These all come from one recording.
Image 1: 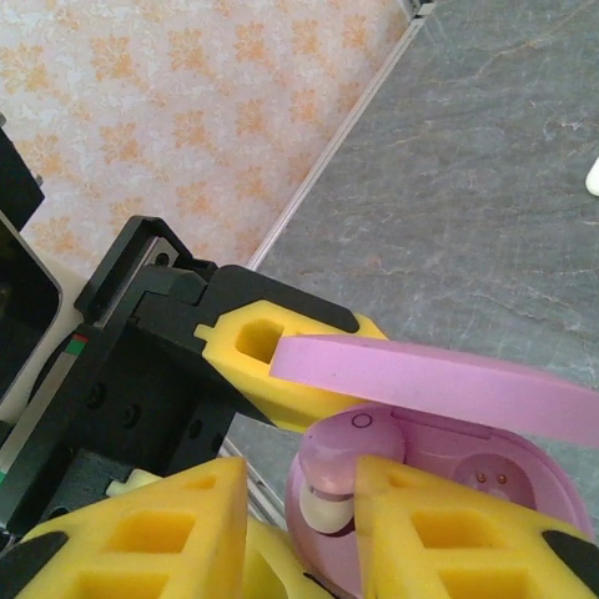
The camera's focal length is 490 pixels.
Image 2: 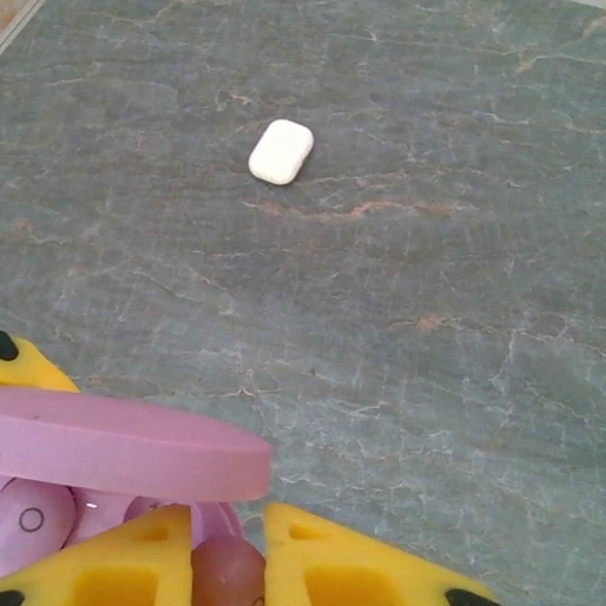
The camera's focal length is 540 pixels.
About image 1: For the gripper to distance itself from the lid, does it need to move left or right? Left.
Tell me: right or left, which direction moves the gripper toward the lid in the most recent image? Left.
